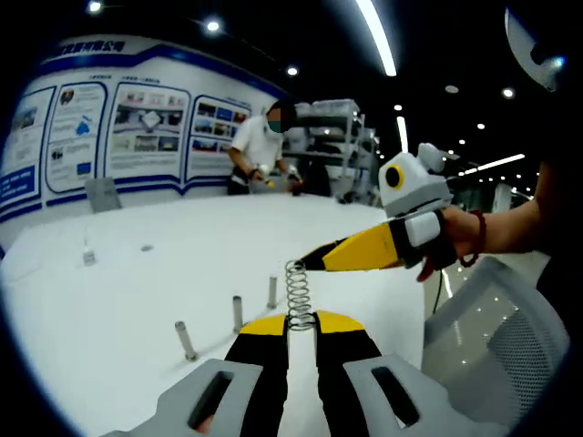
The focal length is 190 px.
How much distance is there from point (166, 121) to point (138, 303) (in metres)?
2.188

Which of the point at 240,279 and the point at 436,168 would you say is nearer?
the point at 436,168

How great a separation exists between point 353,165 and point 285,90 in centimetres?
190.0

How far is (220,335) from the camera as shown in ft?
0.692

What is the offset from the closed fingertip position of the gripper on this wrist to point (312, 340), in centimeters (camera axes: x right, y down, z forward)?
(2.0, 10.0, 11.2)

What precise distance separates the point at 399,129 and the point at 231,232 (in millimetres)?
5540

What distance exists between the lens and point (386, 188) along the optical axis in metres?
0.204

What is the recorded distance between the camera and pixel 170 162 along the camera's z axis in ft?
5.891

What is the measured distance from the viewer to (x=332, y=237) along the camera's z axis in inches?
26.50

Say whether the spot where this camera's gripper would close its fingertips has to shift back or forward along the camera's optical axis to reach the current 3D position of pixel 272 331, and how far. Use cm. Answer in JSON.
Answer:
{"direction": "back", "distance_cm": 3.3}

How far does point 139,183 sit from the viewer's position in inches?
60.66

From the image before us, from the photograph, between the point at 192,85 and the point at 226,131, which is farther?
the point at 226,131

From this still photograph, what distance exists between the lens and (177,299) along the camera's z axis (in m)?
0.255

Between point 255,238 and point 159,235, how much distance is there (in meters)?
0.308

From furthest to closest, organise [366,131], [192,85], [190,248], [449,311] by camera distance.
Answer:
[366,131]
[192,85]
[190,248]
[449,311]

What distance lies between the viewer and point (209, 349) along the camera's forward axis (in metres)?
0.184

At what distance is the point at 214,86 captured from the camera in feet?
6.154

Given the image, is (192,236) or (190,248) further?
(192,236)

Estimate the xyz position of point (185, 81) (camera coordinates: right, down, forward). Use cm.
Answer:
(-129.3, -166.5, 152.9)

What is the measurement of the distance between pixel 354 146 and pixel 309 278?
11.164 feet

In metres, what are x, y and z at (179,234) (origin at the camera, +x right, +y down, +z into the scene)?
(-0.357, 0.035, 0.520)

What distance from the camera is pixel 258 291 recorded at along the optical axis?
32.3 centimetres

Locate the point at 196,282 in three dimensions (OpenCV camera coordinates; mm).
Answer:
(-185, 111, 314)

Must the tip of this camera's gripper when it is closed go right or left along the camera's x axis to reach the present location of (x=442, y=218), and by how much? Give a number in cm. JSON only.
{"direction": "right", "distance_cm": 12.8}

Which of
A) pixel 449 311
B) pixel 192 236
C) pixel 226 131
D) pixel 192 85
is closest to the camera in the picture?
pixel 449 311

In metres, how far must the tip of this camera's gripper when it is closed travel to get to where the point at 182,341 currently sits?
0.143

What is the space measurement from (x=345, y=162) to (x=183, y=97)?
210.9 cm
